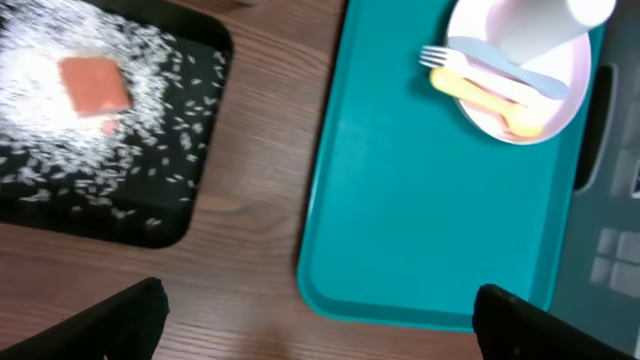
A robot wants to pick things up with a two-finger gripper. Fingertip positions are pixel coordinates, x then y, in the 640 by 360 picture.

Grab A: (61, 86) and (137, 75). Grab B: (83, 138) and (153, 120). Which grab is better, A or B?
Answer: A

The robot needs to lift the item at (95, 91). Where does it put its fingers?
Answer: [[63, 97], [141, 81]]

